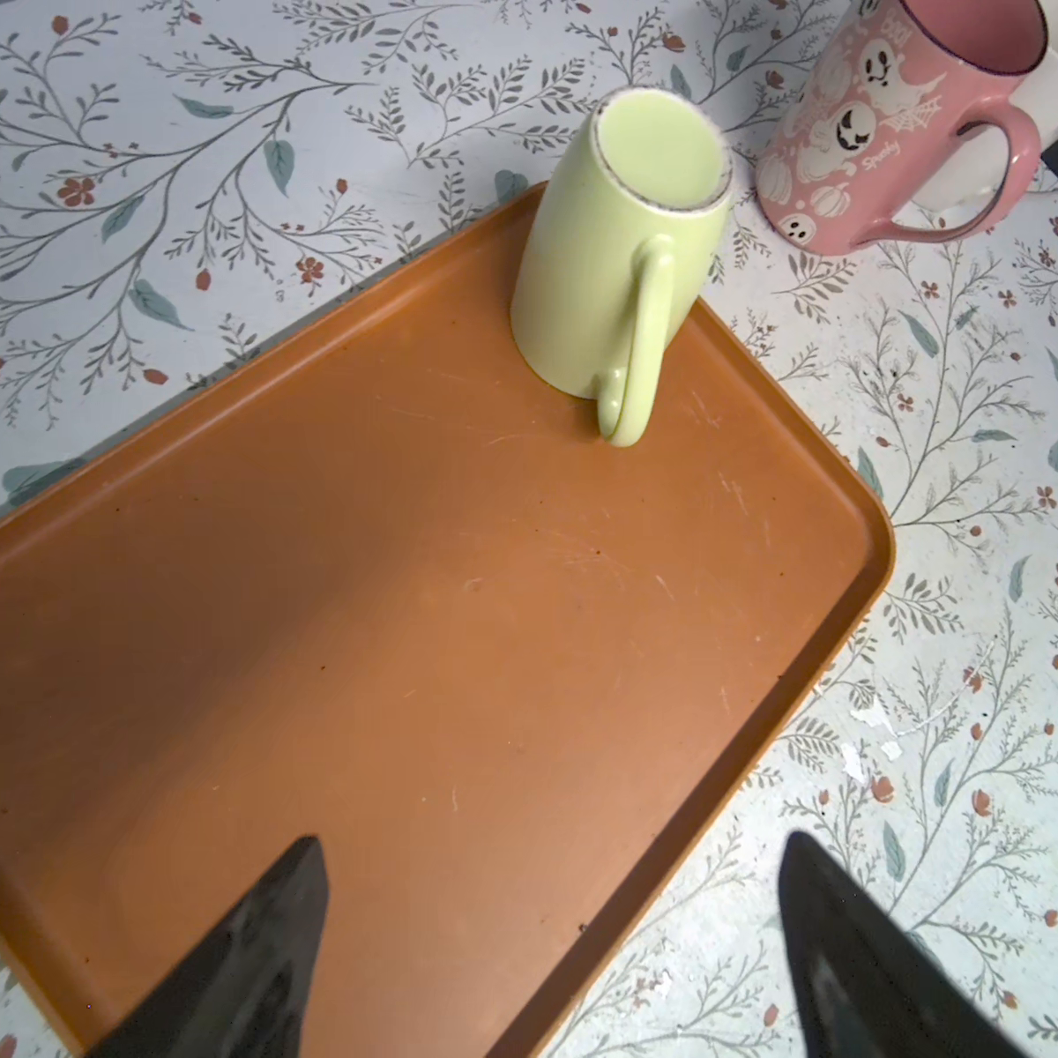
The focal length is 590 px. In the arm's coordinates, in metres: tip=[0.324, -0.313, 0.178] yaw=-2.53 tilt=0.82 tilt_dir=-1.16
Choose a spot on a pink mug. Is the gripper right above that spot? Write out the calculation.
Pink mug: pixel (918, 71)
Going straight down, the gripper lands at: (468, 794)
Error right in the image ≈ 0.177 m
Error up in the image ≈ 0.282 m
Image right, in the arm's axes = (cos(yaw), sin(yaw)) = (cos(-2.53), sin(-2.53)) = (-0.819, -0.574)
Image up, in the arm's axes = (-sin(yaw), cos(yaw)) = (0.574, -0.819)
Move = error right × image right + error up × image up = 0.177 × (-0.819, -0.574) + 0.282 × (0.574, -0.819) = (0.017, -0.333) m
New position = tip + move = (0.324, -0.313) + (0.017, -0.333) = (0.341, -0.646) m
Distance to move = √(0.017² + (-0.333)²) = 0.333 m
Lined up (within 0.02 m)? 0.333 ≥ 0.02, so no
